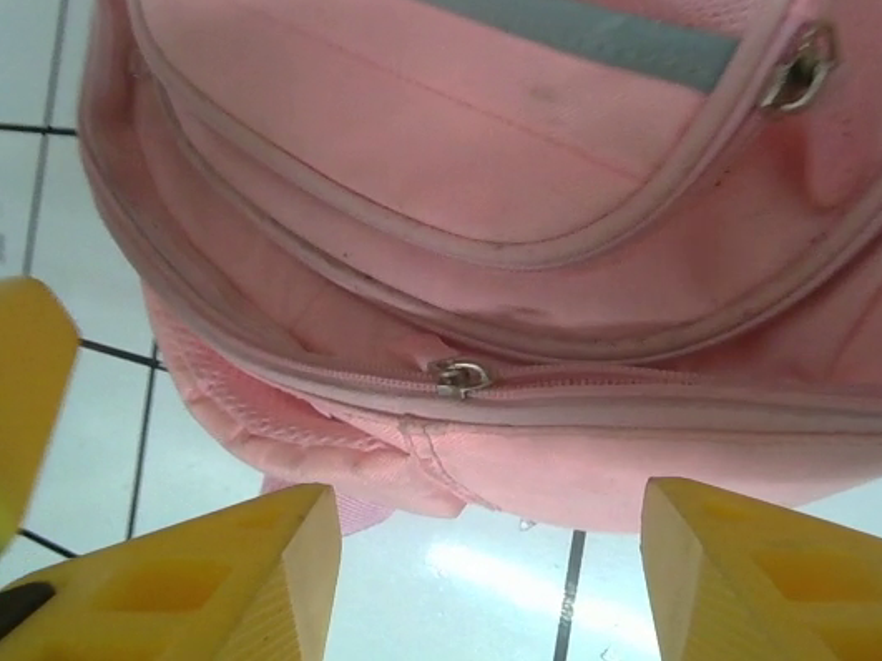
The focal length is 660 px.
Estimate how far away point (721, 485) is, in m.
0.134
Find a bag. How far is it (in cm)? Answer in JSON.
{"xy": [539, 190], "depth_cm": 14.1}
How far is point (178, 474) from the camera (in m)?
0.281
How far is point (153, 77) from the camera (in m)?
0.239
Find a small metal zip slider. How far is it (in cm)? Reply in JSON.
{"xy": [459, 374], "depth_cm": 15.2}
